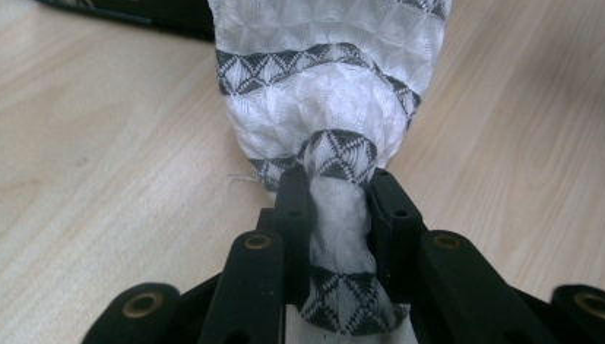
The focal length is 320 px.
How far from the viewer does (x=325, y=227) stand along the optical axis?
71mm

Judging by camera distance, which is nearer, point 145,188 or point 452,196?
point 145,188

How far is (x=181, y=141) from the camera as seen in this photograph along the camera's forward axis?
12.5 cm

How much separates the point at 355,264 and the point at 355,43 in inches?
2.25

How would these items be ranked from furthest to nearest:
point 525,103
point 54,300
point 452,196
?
point 525,103, point 452,196, point 54,300

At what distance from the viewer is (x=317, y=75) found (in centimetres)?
8.0

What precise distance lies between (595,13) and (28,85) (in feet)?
1.07

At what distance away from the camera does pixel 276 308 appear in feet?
0.16

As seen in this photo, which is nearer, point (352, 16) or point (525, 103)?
point (352, 16)

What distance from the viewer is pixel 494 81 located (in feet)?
0.57

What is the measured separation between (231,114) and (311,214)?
3.6 cm

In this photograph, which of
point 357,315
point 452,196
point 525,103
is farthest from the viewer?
point 525,103

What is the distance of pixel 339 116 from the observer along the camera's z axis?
7.4 centimetres

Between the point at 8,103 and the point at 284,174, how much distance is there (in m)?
0.11

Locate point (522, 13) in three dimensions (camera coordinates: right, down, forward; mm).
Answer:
(138, -99, 197)

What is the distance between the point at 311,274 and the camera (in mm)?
70

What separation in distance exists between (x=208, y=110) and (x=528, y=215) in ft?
0.52

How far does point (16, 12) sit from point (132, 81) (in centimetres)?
5.0

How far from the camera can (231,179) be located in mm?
126

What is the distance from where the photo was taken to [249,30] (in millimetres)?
81

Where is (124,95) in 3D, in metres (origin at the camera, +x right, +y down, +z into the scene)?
(-0.070, -0.030, 0.125)

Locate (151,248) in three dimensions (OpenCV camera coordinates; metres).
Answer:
(-0.054, 0.027, 0.112)
